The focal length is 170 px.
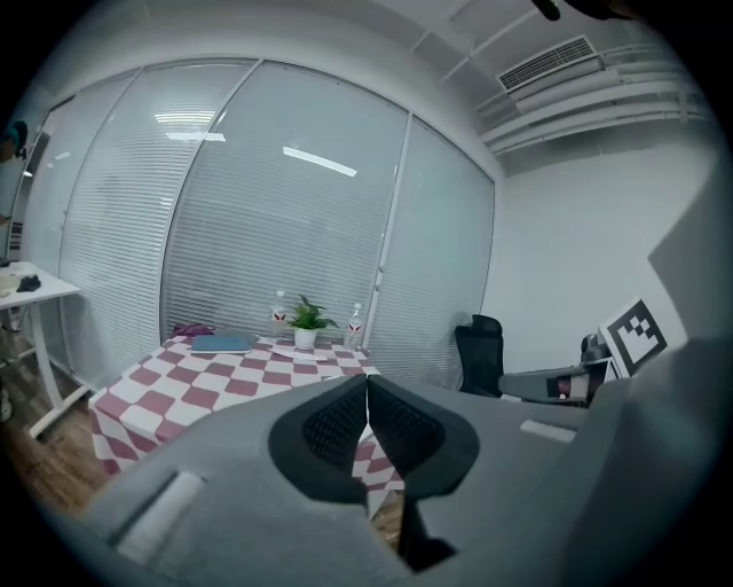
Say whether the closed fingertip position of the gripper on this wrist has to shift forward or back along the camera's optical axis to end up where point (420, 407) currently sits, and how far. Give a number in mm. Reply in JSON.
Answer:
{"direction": "back", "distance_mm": 44}

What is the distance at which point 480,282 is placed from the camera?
1361 millimetres

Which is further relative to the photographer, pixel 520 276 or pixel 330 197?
pixel 520 276

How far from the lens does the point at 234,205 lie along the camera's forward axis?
631 millimetres

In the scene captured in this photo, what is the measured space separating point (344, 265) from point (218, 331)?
2.170 ft

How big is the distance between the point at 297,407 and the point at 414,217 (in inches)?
44.50

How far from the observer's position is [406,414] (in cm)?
7.1

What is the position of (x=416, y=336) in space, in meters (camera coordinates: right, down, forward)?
(0.344, 0.303, 1.133)

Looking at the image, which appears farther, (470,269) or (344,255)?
(470,269)

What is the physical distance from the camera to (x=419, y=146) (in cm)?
97.3

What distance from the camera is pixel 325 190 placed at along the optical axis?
0.788 m

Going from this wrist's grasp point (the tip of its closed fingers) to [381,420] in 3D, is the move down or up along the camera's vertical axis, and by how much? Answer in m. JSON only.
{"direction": "down", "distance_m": 0.023}

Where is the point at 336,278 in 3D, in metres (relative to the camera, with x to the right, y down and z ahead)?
(-0.149, -0.071, 0.867)

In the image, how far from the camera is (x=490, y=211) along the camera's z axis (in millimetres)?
1350

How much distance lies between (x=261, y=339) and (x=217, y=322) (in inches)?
9.66

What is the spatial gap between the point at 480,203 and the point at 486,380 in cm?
147.4

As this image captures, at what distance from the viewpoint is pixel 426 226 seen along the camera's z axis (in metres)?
1.060

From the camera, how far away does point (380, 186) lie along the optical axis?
899 millimetres

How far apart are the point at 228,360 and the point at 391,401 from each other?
2.017 feet

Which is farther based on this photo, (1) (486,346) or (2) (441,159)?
(1) (486,346)

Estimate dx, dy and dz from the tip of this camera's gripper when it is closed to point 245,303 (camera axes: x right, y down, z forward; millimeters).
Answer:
(-560, -1, 597)

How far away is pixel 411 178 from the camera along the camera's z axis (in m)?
0.975

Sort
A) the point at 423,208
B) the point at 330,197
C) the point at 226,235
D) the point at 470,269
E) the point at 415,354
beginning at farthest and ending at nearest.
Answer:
the point at 470,269 > the point at 415,354 > the point at 423,208 > the point at 330,197 > the point at 226,235

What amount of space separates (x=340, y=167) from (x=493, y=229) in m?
1.461

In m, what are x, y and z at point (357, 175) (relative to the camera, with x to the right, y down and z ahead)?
(-0.042, -0.631, 0.840)

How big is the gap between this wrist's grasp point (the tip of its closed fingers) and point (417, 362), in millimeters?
1216

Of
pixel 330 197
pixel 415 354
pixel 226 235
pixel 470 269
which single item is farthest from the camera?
pixel 470 269
